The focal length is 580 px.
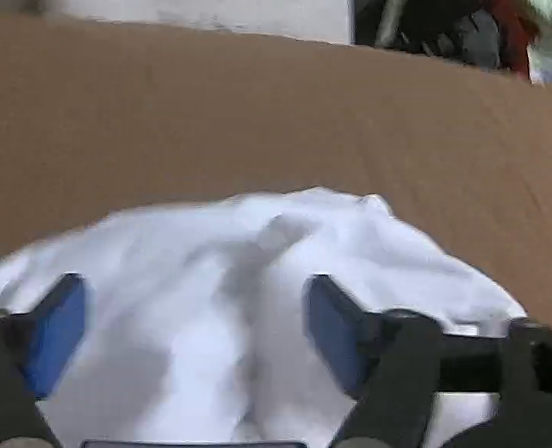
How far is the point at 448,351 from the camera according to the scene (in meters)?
0.10

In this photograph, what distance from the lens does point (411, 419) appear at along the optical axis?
0.251ft

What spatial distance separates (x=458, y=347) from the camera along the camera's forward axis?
10.0 centimetres

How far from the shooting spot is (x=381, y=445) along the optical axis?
70 millimetres

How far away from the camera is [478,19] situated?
3.488ft

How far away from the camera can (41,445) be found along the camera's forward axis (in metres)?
0.07
